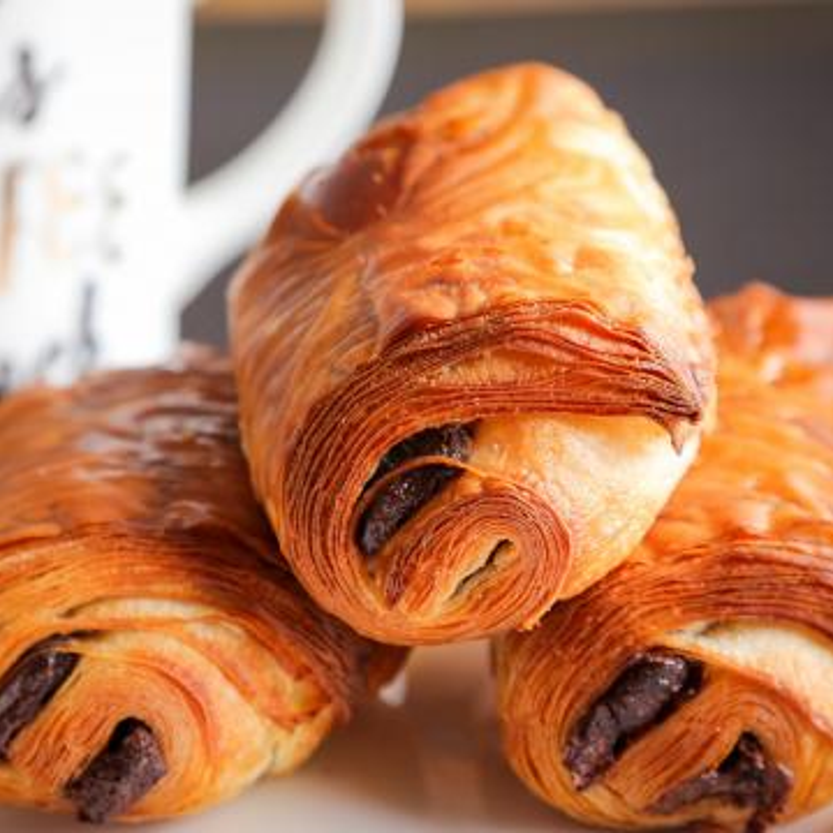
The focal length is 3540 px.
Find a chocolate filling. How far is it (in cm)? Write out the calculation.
Position in the image: (628, 711)
Edges: (568, 769), (683, 658)
Apparent size = √((683 - 568)² + (769 - 658)²) = 160 px
Real size ≈ 2.2 cm
Depth = focal length × real size / apparent size = 3540 × 2.2 / 160 = 48.7 cm
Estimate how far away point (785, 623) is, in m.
0.480
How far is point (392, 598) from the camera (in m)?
0.468
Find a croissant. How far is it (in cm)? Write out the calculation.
Position in the image: (470, 362)
Edges: (396, 639), (549, 70)
Apparent size = √((549 - 396)² + (639 - 70)²) = 589 px
Real size ≈ 7.8 cm
Depth = focal length × real size / apparent size = 3540 × 7.8 / 589 = 46.9 cm
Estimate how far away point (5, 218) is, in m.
0.598
